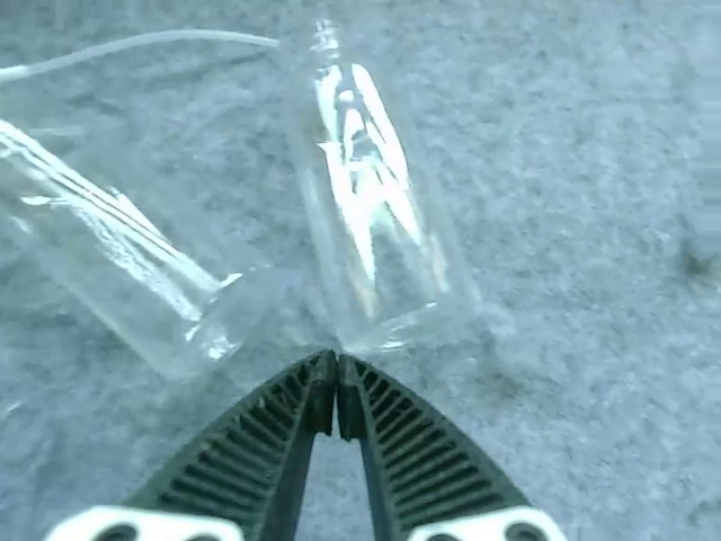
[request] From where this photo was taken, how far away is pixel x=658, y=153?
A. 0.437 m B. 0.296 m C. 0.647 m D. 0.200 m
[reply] D
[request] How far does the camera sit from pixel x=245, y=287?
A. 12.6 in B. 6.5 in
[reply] B
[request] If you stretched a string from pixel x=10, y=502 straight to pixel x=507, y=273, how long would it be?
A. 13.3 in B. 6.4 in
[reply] B
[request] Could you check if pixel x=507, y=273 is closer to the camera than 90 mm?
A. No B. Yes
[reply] A
